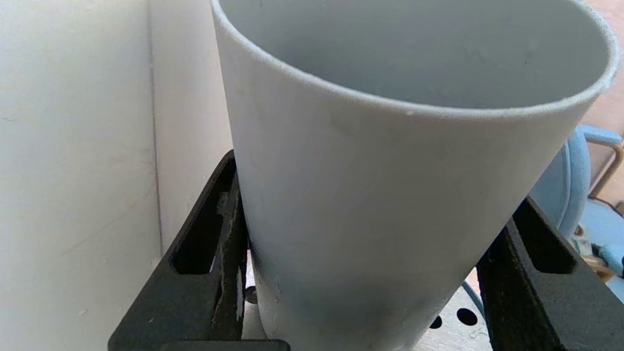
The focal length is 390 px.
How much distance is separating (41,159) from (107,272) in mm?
48

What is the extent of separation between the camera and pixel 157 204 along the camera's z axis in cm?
12.8

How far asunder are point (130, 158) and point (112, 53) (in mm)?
30

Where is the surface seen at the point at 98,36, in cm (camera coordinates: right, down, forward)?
(-4.8, -3.1, 8.8)

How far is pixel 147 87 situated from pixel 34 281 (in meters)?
0.07

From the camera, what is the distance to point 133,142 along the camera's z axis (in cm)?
10.8

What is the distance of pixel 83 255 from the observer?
0.12 m

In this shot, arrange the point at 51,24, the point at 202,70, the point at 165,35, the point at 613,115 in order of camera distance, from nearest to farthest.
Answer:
the point at 51,24, the point at 165,35, the point at 202,70, the point at 613,115

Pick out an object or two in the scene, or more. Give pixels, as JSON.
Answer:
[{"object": "cup", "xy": [355, 131]}]

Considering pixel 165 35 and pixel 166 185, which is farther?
pixel 166 185

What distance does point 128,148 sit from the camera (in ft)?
0.35

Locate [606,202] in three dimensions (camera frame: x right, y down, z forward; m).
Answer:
(0.780, 0.071, 1.014)

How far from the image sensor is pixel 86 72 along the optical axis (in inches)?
3.55

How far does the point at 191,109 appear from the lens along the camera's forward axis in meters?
0.12

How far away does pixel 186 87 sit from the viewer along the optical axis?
117 millimetres

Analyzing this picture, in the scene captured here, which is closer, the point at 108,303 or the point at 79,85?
the point at 79,85

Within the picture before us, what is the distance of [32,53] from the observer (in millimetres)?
82
